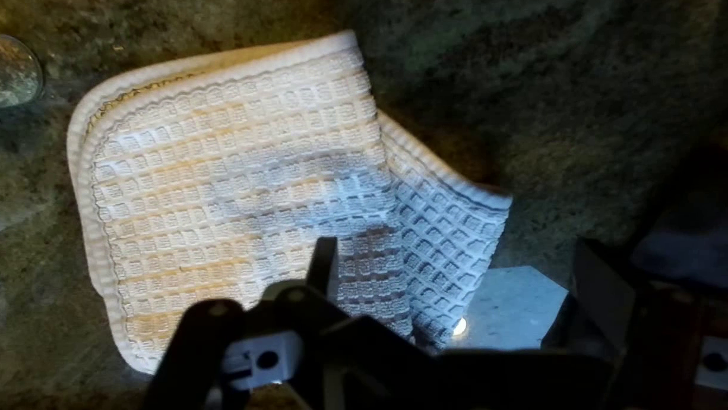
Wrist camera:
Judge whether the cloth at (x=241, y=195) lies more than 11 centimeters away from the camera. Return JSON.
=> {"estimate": true}
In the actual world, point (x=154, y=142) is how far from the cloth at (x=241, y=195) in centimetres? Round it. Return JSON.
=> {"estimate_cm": 7}
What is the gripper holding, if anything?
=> Nothing that can be seen
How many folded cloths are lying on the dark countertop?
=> There is one folded cloth.
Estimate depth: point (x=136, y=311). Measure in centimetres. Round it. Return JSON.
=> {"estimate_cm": 29}
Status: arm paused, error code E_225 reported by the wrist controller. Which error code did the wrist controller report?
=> E_225
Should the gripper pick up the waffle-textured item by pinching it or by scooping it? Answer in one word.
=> Pinching
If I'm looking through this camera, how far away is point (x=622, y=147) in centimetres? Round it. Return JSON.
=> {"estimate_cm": 27}
